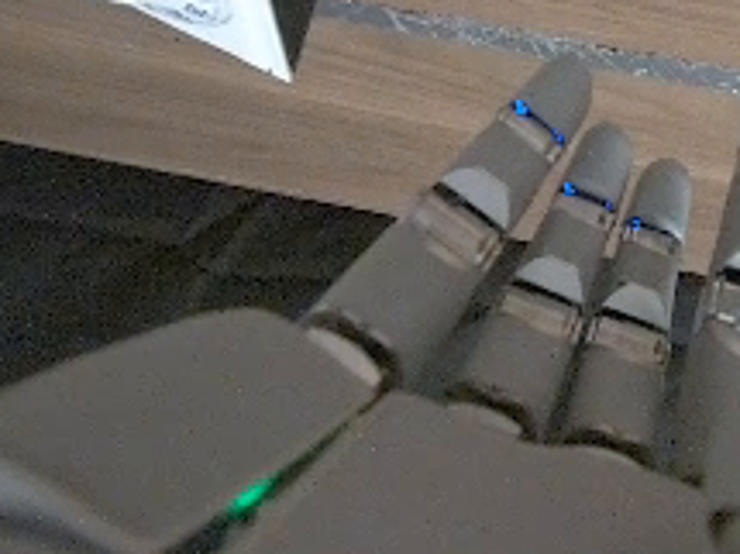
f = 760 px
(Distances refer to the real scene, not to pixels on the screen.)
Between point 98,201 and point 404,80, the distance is 36 cm.
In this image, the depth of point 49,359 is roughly 66 cm.
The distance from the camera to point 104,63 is 48 cm.
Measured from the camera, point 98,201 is 68 cm away.
